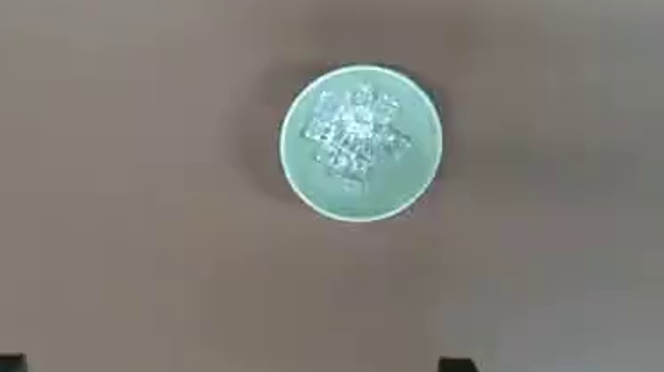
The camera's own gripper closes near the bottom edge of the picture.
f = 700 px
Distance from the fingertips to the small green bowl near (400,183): 39 centimeters.
